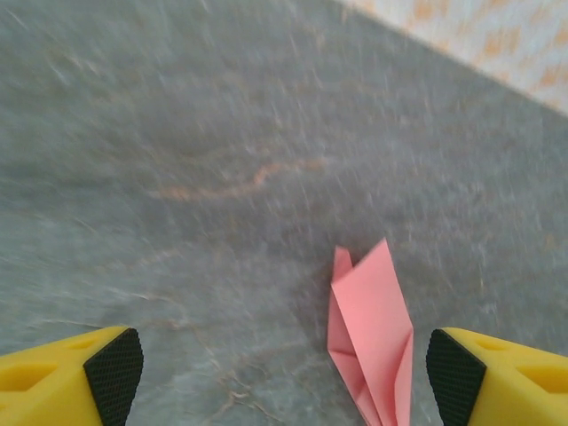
The fingertips would come level with the plane at 373,324 after a forward move of 18.1 centimeters.
To line up with the plane at 373,324, the gripper must shift right.
